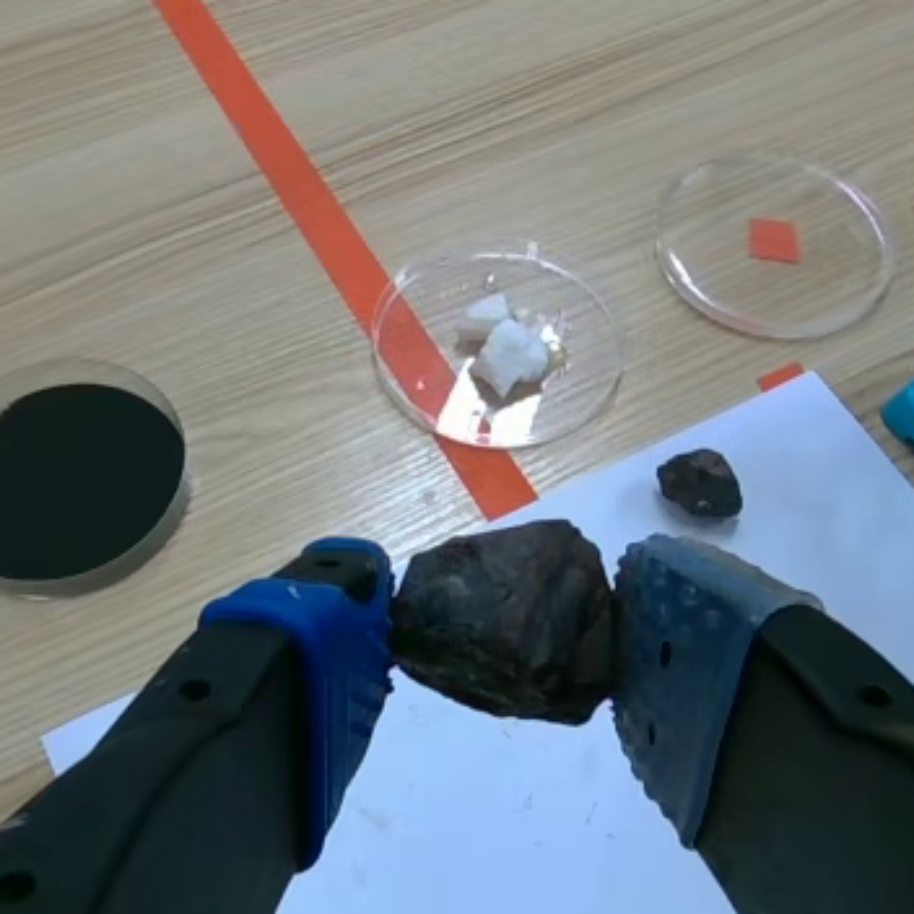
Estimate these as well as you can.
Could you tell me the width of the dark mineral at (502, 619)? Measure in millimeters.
I'd put it at 31 mm.
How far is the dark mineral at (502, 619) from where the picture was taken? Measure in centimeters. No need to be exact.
13 cm.
